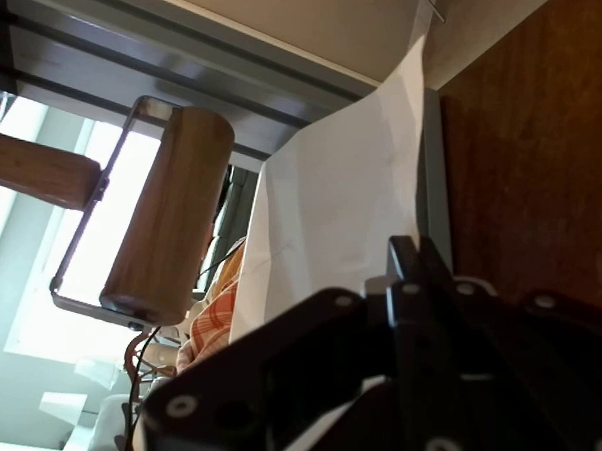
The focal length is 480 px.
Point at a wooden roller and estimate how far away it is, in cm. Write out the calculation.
Position in the image: (152, 278)
Endpoints: (138, 201), (208, 227)
Apparent size = √((208 - 138)² + (227 - 201)²) = 75 px
Physical size ≈ 3.6 cm
Depth = focal length · physical size / apparent size = 480 · 3.6 / 75 = 23.0 cm
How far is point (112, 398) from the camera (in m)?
4.517
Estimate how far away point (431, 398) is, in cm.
8.0
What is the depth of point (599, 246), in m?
0.185
